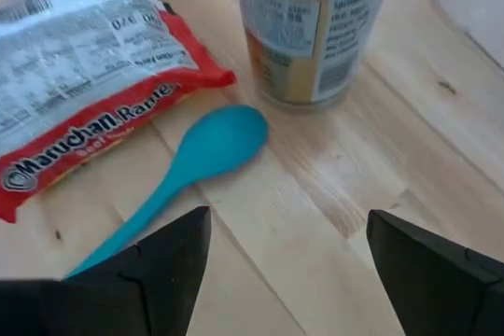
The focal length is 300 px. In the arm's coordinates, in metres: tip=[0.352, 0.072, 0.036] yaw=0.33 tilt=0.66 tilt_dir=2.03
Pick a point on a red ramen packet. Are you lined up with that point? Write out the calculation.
Red ramen packet: pixel (78, 65)
Going straight down, the gripper lands at: (291, 232)
Gap right in the image ≈ -0.098 m
Gap up in the image ≈ 0.074 m
Image right, in the arm's axes = (cos(yaw), sin(yaw)) = (cos(0.33), sin(0.33)) = (0.946, 0.324)
Image up, in the arm's axes = (-sin(yaw), cos(yaw)) = (-0.324, 0.946)
Move = gap right × image right + gap up × image up = -0.098 × (0.946, 0.324) + 0.074 × (-0.324, 0.946) = (-0.117, 0.038) m
Target = tip + move = (0.352, 0.072) + (-0.117, 0.038) = (0.235, 0.110) m
Length of the move = √((-0.117)² + 0.038²) = 0.123 m
Lined up (within 0.02 m)? 0.123 ≥ 0.02, so no
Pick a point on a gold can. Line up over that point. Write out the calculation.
Gold can: pixel (306, 34)
Going straight down, the gripper lands at: (291, 232)
Gap right in the image ≈ 0.007 m
Gap up in the image ≈ 0.064 m
Image right, in the arm's axes = (cos(yaw), sin(yaw)) = (cos(0.33), sin(0.33)) = (0.946, 0.324)
Image up, in the arm's axes = (-sin(yaw), cos(yaw)) = (-0.324, 0.946)
Move = gap right × image right + gap up × image up = 0.007 × (0.946, 0.324) + 0.064 × (-0.324, 0.946) = (-0.014, 0.063) m
Target = tip + move = (0.352, 0.072) + (-0.014, 0.063) = (0.338, 0.135) m
Length of the move = √((-0.014)² + 0.063²) = 0.065 m
Already lined up (within 0.02 m)? 0.065 ≥ 0.02, so no
